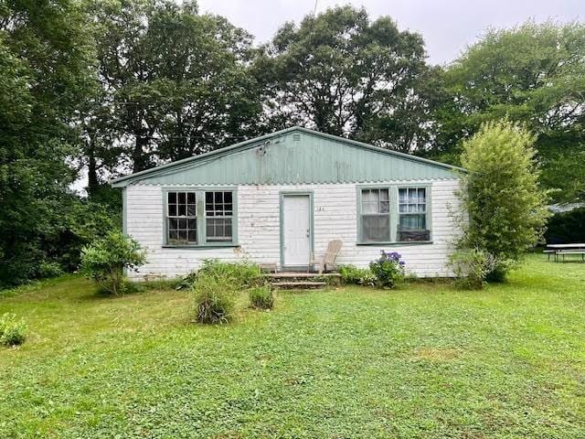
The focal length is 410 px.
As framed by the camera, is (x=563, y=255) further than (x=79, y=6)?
Yes

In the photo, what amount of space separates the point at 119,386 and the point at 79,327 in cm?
279

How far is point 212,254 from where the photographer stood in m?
9.81

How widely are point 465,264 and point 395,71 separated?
14.9 metres

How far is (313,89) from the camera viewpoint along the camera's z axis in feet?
71.8

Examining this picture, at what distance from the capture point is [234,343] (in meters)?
4.85

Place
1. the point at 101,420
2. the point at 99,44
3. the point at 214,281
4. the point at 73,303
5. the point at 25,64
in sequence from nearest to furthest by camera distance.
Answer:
the point at 101,420
the point at 214,281
the point at 73,303
the point at 25,64
the point at 99,44

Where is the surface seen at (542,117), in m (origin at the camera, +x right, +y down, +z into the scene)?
(11.51, -4.69, 18.67)

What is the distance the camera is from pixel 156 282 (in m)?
9.61

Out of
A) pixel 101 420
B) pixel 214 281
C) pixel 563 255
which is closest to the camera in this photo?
pixel 101 420

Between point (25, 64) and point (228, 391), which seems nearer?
point (228, 391)

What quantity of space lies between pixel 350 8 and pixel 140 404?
22403 mm

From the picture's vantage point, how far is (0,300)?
851 cm

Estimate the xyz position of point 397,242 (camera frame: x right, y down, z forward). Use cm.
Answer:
(254, 57, 985)

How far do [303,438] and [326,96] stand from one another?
21157 millimetres

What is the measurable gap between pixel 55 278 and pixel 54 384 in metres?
9.14

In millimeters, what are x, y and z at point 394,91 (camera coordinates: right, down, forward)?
(5430, -6842, 21609)

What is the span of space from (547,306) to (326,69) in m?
16.6

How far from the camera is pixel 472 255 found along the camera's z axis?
342 inches

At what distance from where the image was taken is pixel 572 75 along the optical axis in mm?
17422

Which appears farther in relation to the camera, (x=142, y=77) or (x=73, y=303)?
(x=142, y=77)

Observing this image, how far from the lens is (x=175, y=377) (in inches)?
150

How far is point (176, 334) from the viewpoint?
528 cm
